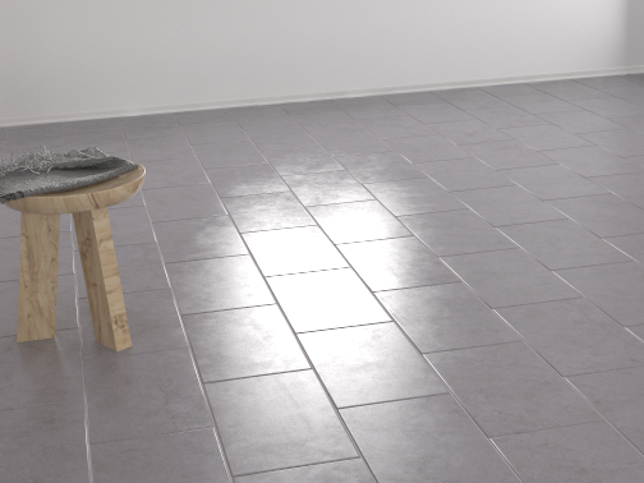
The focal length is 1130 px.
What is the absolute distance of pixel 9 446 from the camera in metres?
2.71

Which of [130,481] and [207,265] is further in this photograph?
[207,265]

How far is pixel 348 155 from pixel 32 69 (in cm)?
199

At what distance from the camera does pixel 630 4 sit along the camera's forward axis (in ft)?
22.6

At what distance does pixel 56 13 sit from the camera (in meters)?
6.13

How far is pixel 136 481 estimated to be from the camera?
2538mm

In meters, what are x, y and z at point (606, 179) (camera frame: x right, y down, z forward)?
(1.19, -0.26, 4.74)

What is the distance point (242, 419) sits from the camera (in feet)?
9.19

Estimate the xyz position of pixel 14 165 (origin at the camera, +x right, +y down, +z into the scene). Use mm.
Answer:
(-879, -218, 3237)

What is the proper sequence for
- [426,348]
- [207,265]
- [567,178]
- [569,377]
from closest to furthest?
[569,377] < [426,348] < [207,265] < [567,178]

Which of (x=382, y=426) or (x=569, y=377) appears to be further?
(x=569, y=377)

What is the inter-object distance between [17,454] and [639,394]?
1.53 m

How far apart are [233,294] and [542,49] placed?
12.6 ft

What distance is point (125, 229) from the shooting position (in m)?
4.34

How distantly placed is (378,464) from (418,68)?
4.43m

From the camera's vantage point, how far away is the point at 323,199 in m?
4.62

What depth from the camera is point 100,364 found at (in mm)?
3147

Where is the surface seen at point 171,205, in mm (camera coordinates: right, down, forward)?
(-614, -149, 4633)

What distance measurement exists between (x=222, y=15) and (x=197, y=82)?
401 millimetres

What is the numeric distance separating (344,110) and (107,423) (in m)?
3.74

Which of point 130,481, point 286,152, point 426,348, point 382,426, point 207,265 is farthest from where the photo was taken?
point 286,152

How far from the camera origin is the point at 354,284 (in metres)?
3.67

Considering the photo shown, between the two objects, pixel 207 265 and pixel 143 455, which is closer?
pixel 143 455
